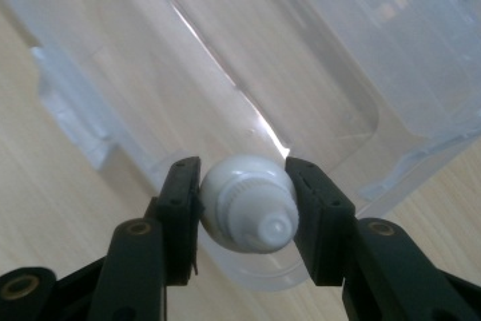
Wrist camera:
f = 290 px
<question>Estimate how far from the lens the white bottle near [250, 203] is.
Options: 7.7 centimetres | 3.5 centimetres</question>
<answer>7.7 centimetres</answer>
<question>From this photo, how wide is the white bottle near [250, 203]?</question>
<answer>2.8 centimetres</answer>
